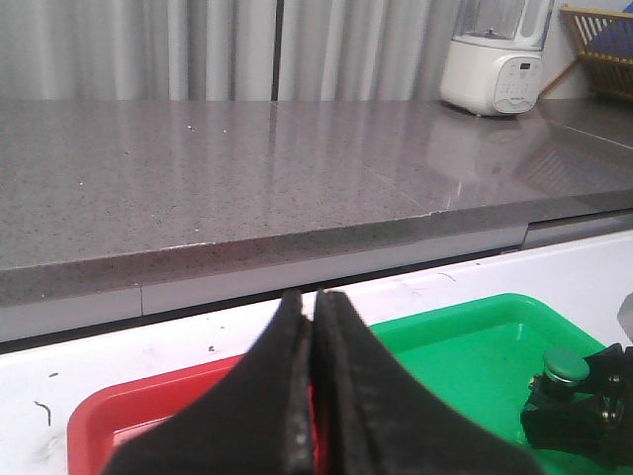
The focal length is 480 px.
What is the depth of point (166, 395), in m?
0.425
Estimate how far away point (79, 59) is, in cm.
101.1
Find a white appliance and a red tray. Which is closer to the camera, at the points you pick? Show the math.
White appliance: at (495, 70), depth ≈ 116.3 cm
Red tray: at (149, 416), depth ≈ 42.2 cm
Comparison: 42.2 < 116.3
Closer to the camera: red tray
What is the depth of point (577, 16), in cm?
149.4
